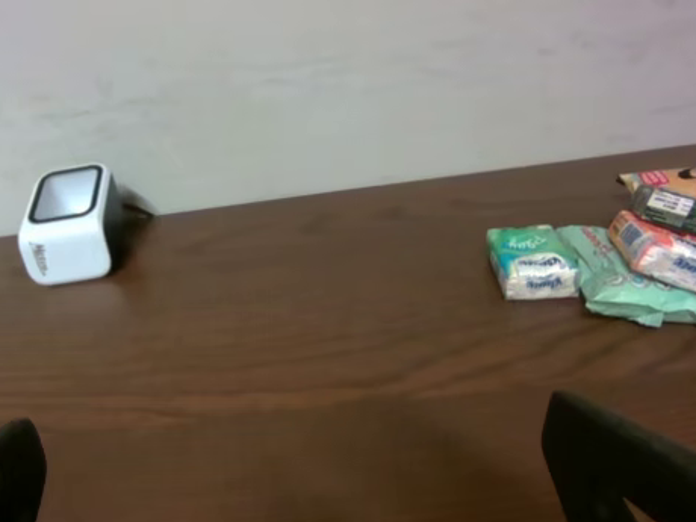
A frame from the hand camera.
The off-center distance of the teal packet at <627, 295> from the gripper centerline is 24.0 cm right.
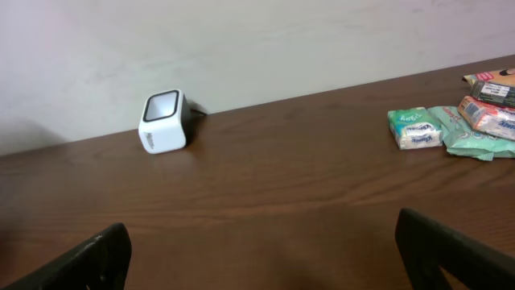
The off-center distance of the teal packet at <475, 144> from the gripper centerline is 26.7 cm right.
